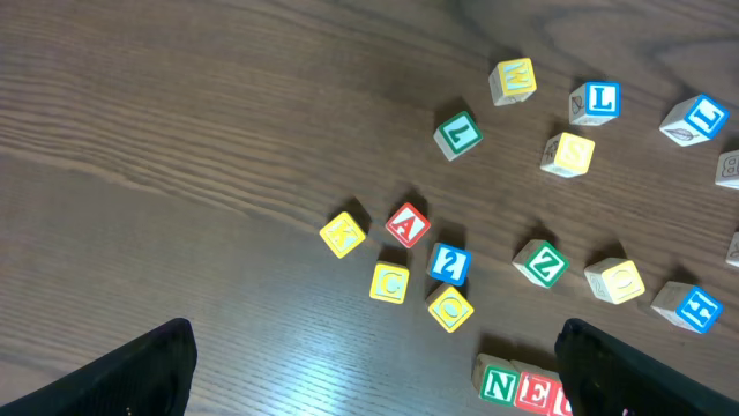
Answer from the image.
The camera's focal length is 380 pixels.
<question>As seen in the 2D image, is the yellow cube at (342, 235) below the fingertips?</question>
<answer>Nope.</answer>
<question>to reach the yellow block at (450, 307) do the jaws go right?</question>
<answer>Yep.</answer>
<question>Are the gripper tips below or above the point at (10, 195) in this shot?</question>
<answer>Below.</answer>
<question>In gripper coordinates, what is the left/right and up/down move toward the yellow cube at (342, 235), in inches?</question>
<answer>1.0 left, then 3.6 down</answer>
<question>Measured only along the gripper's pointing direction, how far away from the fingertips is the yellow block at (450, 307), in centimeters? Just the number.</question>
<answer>18.1</answer>
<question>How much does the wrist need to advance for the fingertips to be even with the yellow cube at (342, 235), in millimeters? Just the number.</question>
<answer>212</answer>
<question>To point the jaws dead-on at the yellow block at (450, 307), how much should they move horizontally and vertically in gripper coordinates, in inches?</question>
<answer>2.7 right, then 5.8 down</answer>
